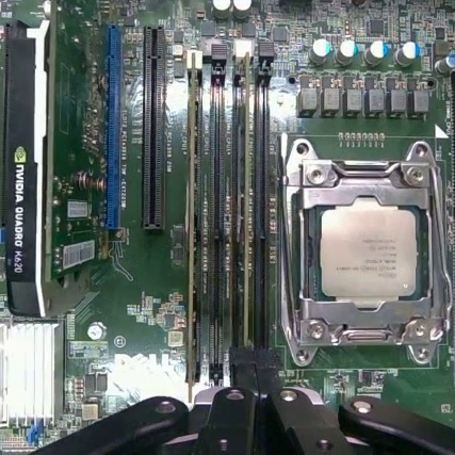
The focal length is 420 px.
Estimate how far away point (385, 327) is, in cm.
18.9
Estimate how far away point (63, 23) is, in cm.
12.8
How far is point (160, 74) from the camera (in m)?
0.191
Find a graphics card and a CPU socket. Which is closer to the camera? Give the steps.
Graphics card: at (26, 157), depth ~ 12.2 cm
CPU socket: at (368, 252), depth ~ 18.8 cm
Comparison: 12.2 < 18.8
Closer to the camera: graphics card
